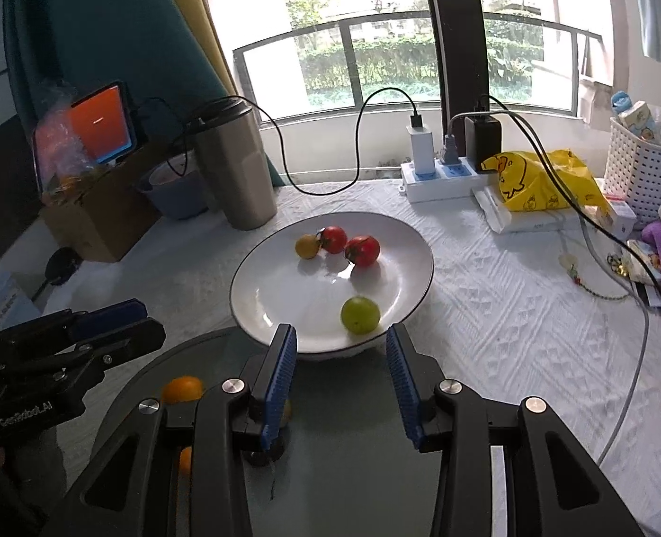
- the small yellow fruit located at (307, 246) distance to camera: 29.4 cm
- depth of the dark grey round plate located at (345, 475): 14.5 cm
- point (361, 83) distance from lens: 158.5 cm
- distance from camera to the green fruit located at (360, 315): 20.3 cm
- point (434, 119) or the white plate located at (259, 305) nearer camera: the white plate located at (259, 305)
